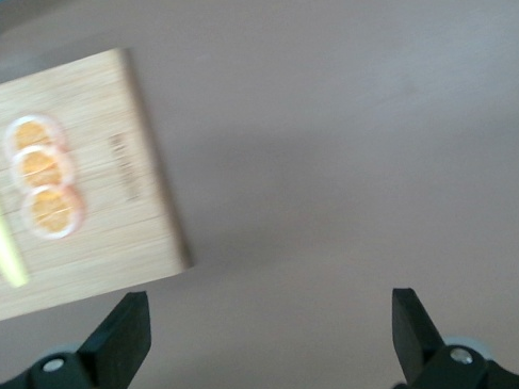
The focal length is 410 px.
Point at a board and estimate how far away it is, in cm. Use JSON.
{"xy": [127, 245], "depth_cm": 42.1}
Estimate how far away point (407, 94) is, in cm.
41.2
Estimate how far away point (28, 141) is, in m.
0.42
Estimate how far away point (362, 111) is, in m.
0.42
